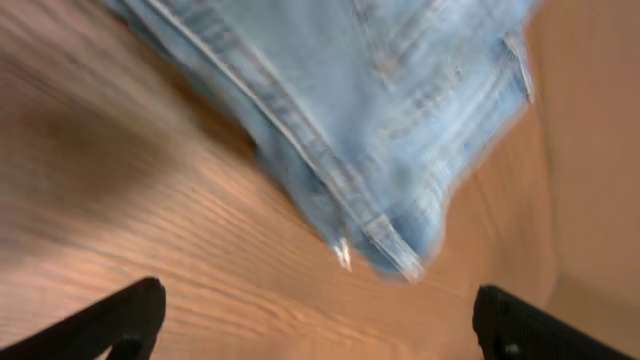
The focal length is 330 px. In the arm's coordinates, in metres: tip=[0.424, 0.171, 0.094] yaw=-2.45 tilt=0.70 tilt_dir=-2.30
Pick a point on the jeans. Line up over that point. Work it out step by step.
Jeans: at (380, 119)
Where the gripper would land: (195, 194)
Error right in the image ≈ 0.064 m
Error up in the image ≈ 0.040 m
Image right, in the arm's axes = (cos(yaw), sin(yaw)) = (cos(-2.45), sin(-2.45)) = (-0.770, -0.638)
Image up, in the arm's axes = (-sin(yaw), cos(yaw)) = (0.638, -0.770)
Move = error right · image right + error up · image up = 0.064 · (-0.770, -0.638) + 0.040 · (0.638, -0.770) = (-0.024, -0.072) m
New position = tip + move = (0.424, 0.171) + (-0.024, -0.072) = (0.400, 0.099) m
Distance to move = √((-0.024)² + (-0.072)²) = 0.076 m
Lined up before the move (within 0.02 m)? 0.076 ≥ 0.02, so no
